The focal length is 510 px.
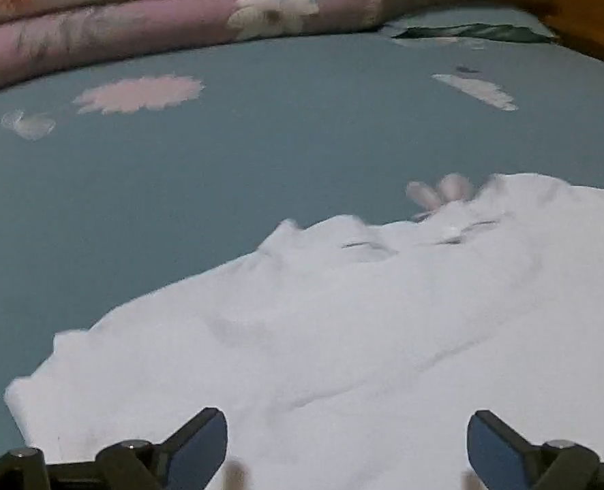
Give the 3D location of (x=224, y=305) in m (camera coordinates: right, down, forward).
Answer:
(-0.041, 0.032, 0.265)

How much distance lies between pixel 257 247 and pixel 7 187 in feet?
0.866

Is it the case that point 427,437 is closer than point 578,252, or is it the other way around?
point 427,437

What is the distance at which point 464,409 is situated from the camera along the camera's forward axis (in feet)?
0.678

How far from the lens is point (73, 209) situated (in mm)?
366

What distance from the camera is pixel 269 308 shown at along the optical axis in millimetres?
264

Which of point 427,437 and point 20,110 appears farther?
point 20,110

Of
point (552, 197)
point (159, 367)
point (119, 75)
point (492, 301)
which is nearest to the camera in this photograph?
point (159, 367)

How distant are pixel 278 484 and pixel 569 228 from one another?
0.274 meters

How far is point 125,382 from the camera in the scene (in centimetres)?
21.7

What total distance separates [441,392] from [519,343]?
5.6 centimetres

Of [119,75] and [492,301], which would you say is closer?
[492,301]

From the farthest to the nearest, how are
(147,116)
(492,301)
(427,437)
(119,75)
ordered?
(119,75)
(147,116)
(492,301)
(427,437)

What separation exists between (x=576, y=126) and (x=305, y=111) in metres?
0.321

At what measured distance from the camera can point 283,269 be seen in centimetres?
29.2

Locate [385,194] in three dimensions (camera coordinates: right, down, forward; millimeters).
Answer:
(62, -38, 375)

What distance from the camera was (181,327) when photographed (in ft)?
0.822

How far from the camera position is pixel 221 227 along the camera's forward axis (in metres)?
0.337

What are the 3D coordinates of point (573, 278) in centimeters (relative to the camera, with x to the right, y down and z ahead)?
(16.7, 1.8, 28.1)

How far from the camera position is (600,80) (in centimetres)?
74.8

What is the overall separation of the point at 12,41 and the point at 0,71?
5.1 cm

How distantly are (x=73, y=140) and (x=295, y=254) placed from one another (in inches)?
12.52

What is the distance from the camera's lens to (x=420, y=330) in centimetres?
25.0
